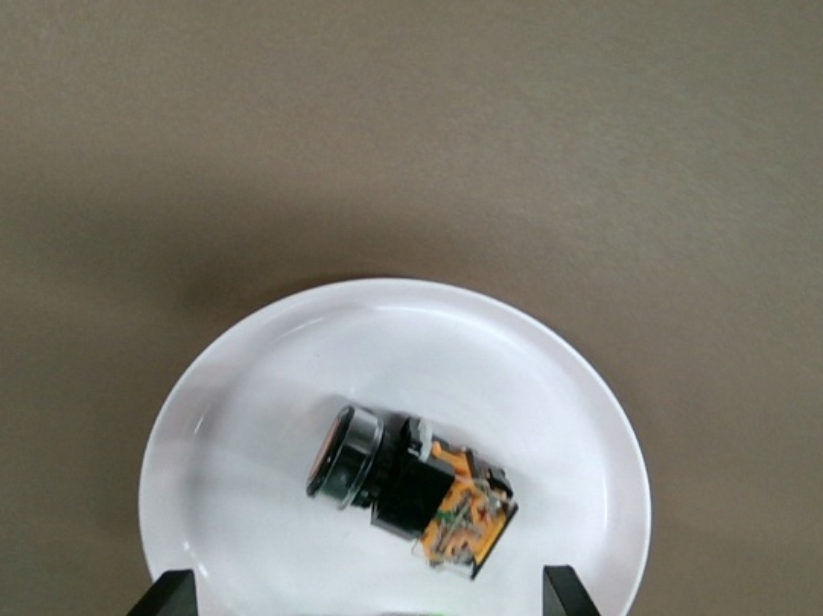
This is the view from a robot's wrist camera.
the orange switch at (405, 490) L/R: right
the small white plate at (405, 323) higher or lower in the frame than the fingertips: higher
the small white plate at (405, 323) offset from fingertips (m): right: 0.01, up: 0.07 and forward: 0.05
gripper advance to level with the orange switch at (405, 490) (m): 0.03
